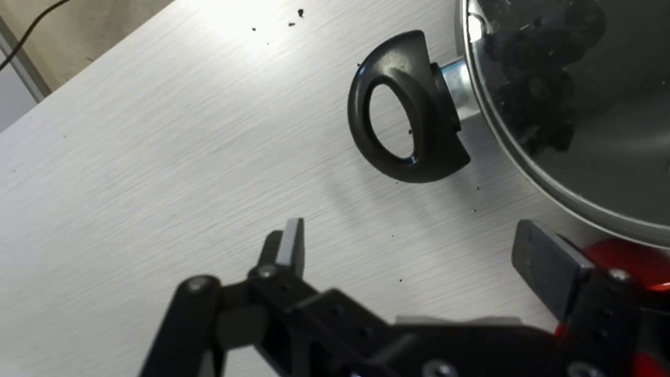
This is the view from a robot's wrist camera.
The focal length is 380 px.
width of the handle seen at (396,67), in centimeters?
Roughly 5.6 centimeters
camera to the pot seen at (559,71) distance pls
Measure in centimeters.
Roughly 19.1 centimeters
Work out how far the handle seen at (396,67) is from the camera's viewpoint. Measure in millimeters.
Roughly 202 millimeters
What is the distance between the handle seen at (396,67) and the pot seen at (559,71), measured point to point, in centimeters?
Roughly 8.0 centimeters
